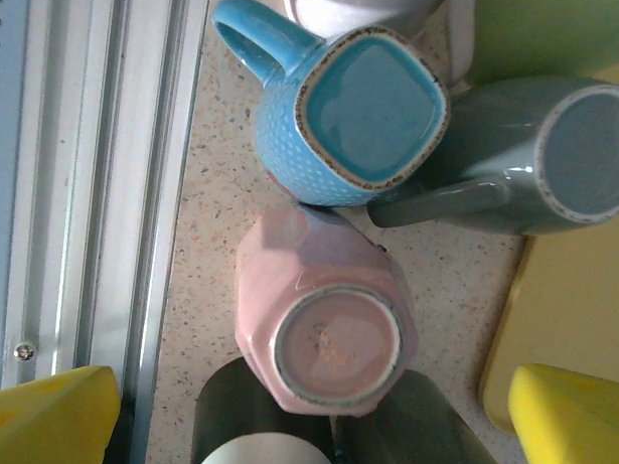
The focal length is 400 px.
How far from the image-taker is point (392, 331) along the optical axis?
0.457 ft

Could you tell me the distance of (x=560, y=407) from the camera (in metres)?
0.07

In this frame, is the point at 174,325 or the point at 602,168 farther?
the point at 174,325

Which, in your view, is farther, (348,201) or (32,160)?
(32,160)

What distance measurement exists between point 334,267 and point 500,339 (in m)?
0.19

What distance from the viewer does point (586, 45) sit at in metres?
0.17

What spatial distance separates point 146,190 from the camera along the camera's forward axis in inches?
8.92

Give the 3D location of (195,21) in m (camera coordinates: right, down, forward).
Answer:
(-0.062, -0.115, 0.216)

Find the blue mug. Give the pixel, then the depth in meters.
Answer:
(360, 105), 0.133 meters

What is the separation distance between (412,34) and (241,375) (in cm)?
20.5

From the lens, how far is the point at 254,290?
147mm

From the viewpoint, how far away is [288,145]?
5.77 inches

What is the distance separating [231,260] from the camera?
24.1 centimetres

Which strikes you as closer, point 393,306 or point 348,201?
point 393,306

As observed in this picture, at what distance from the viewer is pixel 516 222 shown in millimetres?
168

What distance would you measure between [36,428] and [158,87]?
0.636 feet

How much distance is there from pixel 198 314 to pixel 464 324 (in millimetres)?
176

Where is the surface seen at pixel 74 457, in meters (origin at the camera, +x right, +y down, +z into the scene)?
(-0.047, 0.045, 0.077)
